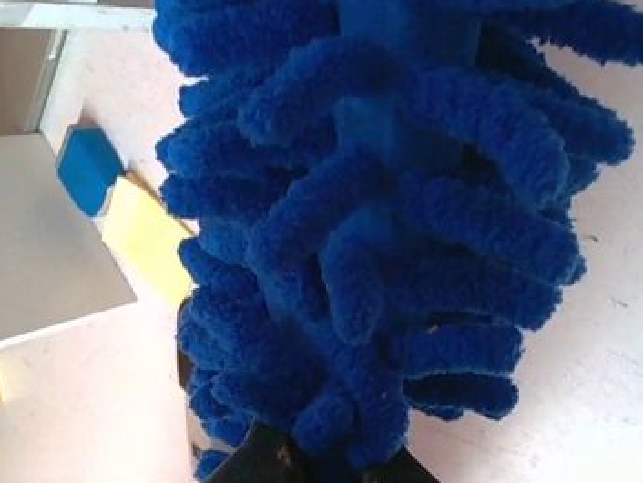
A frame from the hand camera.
**Question:** What's the distance from my viewpoint to the spot at pixel (x=396, y=44) in centimeters? No need to be exact. Reply in plain English.
**Answer:** Relative to the camera, the spot at pixel (x=396, y=44) sits at a depth of 9 cm.

**Question:** Verify: the spot at pixel (x=385, y=354) has smaller depth from the camera than the spot at pixel (x=68, y=13).
**Answer:** yes

**Question:** is the spot at pixel (x=348, y=161) more distant from the lens than the spot at pixel (x=88, y=471)
**Answer:** no

**Question:** Quick one: depth of the spot at pixel (x=450, y=192) in centimeters? No need to be exact. Reply in plain English.
**Answer:** By my estimate, the spot at pixel (x=450, y=192) is 9 cm from the camera.

**Question:** Give me the range from the camera to the spot at pixel (x=489, y=190). Use centimeters. No need to be exact. Reply in plain English.
**Answer:** The spot at pixel (x=489, y=190) lies at roughly 9 cm from the camera.

